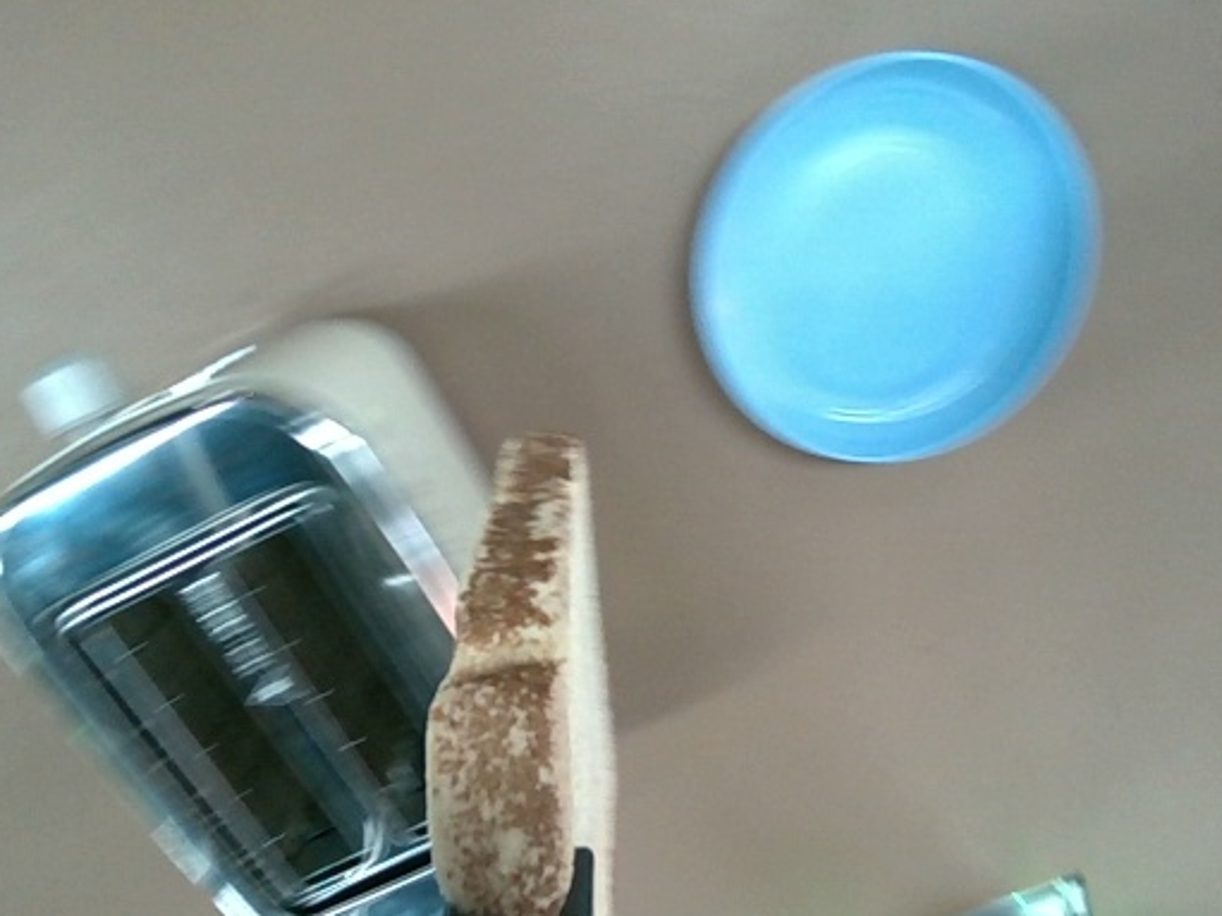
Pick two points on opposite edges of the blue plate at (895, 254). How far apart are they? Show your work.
True size ≈ 20.1 cm
Edge pixels: (894, 53), (894, 462)
Size in pixels = 462 - 53 = 409 px
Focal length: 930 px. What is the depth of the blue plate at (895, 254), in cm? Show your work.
Distance = focal length · true size / size in pixels = 930 · 20.1 / 409 = 45.7 cm
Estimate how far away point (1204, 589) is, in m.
0.573
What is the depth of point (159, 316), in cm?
46.8
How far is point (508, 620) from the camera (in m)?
0.148
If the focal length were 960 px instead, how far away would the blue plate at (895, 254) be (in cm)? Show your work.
Distance = focal length · true size / size in pixels = 960 · 20.1 / 409 = 47.2 cm
